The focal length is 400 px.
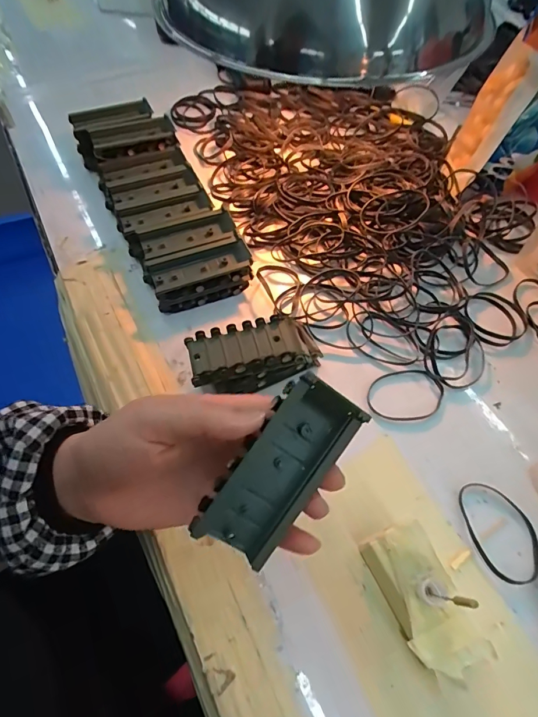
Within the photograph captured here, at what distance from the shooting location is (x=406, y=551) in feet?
0.836

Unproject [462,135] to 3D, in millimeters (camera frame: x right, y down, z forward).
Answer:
(227, -261, 469)

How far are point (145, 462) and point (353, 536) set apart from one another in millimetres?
170

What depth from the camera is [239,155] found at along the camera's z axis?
496 millimetres

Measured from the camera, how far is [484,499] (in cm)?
30.7

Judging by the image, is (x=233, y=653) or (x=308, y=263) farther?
(x=308, y=263)

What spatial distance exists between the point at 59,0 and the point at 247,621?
1170 millimetres

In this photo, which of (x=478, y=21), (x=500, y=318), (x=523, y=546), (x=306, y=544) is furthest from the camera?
(x=500, y=318)

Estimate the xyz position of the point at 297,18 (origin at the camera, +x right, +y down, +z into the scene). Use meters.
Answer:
(0.022, -0.270, 0.317)

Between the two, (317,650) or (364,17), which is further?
(364,17)

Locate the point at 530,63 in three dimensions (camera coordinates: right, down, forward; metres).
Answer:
(0.245, -0.276, 0.375)

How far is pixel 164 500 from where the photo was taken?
0.705 feet

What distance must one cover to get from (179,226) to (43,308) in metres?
0.451

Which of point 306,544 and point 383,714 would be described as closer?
point 306,544

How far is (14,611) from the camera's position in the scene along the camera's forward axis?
0.348 m

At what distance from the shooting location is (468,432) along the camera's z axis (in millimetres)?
334

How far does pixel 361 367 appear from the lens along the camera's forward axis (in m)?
0.366

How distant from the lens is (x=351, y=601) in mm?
269

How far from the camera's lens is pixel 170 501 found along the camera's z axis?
21.6 centimetres

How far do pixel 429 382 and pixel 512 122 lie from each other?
285mm

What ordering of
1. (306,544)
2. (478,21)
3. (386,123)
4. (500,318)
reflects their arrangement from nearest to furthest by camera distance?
(306,544) → (478,21) → (500,318) → (386,123)

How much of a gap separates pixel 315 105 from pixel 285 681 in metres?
0.663

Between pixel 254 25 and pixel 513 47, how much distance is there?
0.831ft
